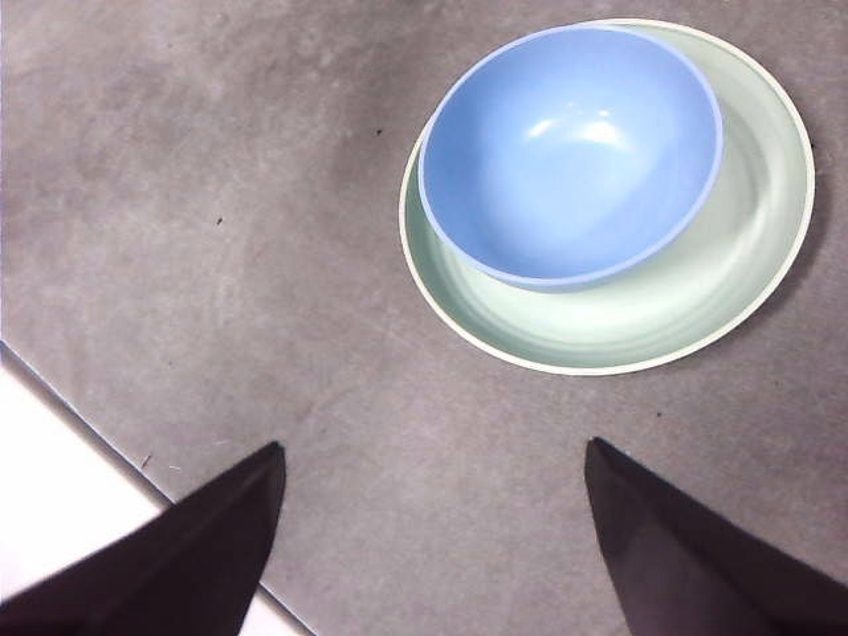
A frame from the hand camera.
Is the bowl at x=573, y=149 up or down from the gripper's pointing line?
up
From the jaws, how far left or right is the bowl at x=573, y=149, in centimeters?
7.8 right
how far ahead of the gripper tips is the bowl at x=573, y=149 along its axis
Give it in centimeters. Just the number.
24.6
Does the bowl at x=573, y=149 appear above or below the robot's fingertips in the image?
above
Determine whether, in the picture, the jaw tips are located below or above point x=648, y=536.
above
